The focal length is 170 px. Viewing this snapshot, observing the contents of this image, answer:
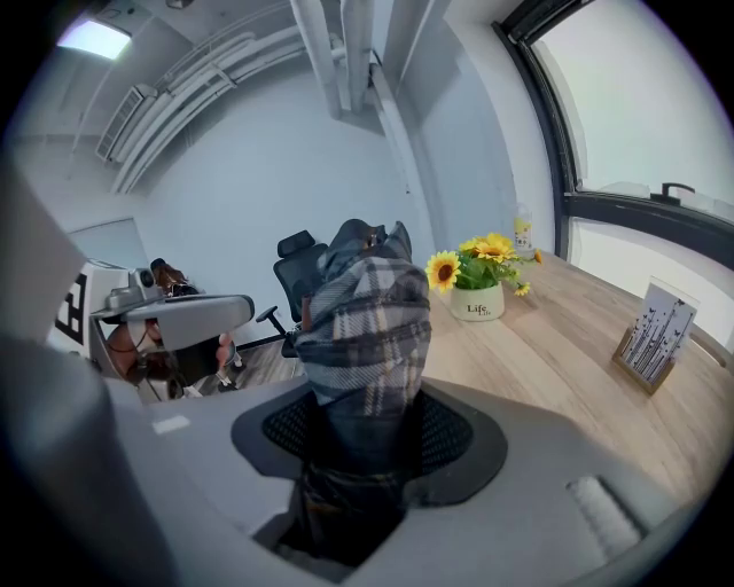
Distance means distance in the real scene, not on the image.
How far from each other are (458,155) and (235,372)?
2943mm

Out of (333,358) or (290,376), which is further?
(290,376)

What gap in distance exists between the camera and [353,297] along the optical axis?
0.075 m

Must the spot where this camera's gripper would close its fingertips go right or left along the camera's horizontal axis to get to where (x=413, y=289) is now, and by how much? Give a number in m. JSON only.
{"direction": "right", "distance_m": 0.030}

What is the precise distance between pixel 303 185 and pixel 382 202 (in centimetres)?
75.3

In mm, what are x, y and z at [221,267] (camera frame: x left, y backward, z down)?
(1661, -1608, -249)

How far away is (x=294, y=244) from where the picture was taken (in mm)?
1488

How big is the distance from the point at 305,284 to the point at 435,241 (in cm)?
111.5

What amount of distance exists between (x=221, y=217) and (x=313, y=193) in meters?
1.048

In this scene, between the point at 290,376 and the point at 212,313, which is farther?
the point at 290,376

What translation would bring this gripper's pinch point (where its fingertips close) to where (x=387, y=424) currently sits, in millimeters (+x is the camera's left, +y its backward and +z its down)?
(-16, 35, 13)

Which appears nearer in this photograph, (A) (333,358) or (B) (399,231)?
(A) (333,358)

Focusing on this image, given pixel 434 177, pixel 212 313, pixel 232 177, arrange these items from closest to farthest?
pixel 212 313 < pixel 434 177 < pixel 232 177

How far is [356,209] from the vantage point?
1510 mm

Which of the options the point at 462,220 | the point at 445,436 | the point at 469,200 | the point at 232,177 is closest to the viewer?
the point at 445,436

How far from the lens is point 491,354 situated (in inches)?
10.25

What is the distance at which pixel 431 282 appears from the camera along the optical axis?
34.4 centimetres

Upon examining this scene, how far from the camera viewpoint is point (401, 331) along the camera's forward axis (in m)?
0.075

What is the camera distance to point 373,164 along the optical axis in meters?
1.370

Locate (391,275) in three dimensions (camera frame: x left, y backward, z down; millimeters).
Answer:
(-11, -81, -7)

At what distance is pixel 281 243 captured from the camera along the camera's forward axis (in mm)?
1484

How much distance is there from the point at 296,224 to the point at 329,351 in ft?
5.681

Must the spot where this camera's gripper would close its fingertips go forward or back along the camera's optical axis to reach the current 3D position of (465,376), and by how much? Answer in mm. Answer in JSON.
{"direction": "forward", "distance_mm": 142}

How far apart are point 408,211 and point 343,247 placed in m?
1.656

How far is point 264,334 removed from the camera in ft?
6.883

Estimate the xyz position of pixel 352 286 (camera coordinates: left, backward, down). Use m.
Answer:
(0.007, -0.078, -0.002)

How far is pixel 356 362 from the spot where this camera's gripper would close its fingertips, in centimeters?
4.6
